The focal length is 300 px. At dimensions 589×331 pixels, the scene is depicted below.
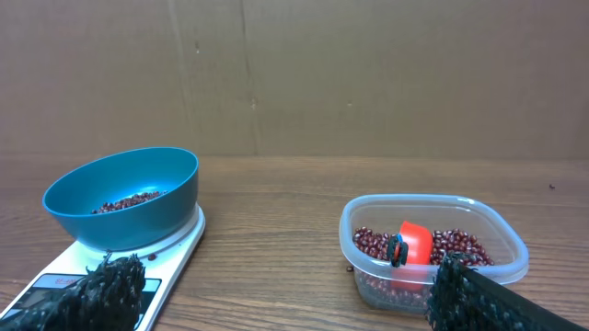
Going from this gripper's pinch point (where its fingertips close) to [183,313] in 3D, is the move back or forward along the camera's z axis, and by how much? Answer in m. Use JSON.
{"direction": "forward", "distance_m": 0.205}

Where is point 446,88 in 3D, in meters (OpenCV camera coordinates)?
(0.280, -0.136, 0.536)

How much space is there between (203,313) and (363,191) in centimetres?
30.3

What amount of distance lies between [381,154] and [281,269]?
0.355 m

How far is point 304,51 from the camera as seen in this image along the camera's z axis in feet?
1.790

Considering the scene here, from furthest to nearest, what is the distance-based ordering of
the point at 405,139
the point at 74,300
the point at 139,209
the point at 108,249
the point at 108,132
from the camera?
the point at 108,132
the point at 405,139
the point at 108,249
the point at 139,209
the point at 74,300

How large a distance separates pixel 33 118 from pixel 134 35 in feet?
1.162

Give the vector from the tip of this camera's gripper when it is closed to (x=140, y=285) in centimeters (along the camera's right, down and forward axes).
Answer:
(-4.7, 0.3, -0.2)

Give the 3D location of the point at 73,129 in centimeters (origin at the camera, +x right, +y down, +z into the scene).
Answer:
(-51.4, -8.2, 69.6)

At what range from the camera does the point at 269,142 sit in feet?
2.078

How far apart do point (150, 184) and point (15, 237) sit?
0.206m

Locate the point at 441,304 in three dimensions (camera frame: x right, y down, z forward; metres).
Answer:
(0.046, 0.043, 0.091)

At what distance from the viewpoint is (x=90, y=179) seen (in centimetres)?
39.0

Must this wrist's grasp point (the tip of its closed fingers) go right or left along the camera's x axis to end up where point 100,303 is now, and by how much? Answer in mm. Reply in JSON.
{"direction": "left", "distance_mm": 47}

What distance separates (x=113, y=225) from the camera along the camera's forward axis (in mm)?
294

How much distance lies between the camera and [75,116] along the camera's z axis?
2.231 ft

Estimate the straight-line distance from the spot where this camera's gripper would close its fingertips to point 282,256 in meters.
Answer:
0.282

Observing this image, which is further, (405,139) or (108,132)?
(108,132)

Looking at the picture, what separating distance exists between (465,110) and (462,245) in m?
0.326

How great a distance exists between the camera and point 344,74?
55.2cm

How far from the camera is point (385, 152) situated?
0.604 metres

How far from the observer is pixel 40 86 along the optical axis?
0.661 meters

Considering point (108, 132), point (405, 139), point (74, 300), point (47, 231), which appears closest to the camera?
point (74, 300)

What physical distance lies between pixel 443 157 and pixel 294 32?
14.78 inches

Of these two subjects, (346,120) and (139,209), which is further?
(346,120)

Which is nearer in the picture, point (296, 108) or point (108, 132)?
point (296, 108)

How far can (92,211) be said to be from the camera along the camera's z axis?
15.17 inches
